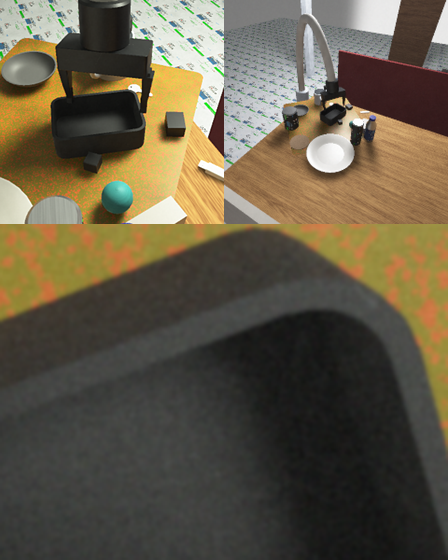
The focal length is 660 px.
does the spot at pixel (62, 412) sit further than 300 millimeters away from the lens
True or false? False.
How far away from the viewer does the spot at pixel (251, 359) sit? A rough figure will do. 144 millimeters.
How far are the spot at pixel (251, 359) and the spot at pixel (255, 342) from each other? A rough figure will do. 4 millimeters.
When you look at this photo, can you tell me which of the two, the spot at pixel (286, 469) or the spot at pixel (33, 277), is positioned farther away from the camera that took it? The spot at pixel (286, 469).
